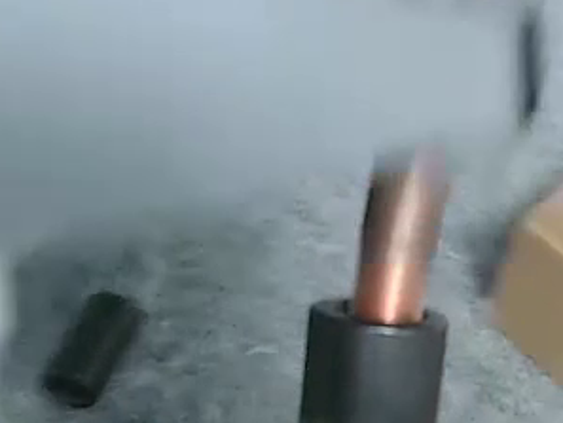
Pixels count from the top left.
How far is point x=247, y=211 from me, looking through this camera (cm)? Somewhere near 35.0 centimeters.
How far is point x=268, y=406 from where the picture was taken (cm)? It's 28.3 centimeters away.
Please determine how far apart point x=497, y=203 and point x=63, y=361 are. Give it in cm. Approximately 20.1 centimeters.
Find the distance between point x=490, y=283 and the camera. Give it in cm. Point x=490, y=283 sits about 34.1 centimeters away.
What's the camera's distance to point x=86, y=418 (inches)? Somewhere near 10.7 inches.
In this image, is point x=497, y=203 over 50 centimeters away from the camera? No.
